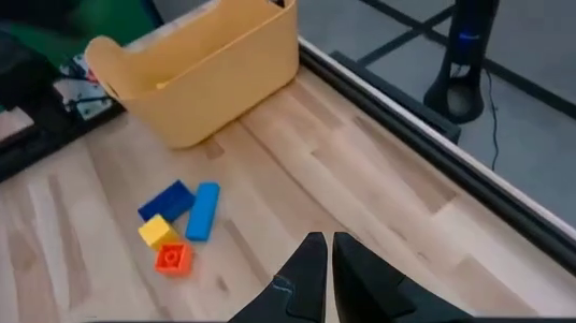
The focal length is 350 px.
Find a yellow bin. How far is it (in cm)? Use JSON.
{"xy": [187, 84], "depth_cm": 41.3}
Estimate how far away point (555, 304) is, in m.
0.31
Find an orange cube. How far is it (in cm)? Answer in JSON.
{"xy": [175, 255], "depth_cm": 38.5}
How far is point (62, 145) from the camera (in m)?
0.56
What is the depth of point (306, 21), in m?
2.14
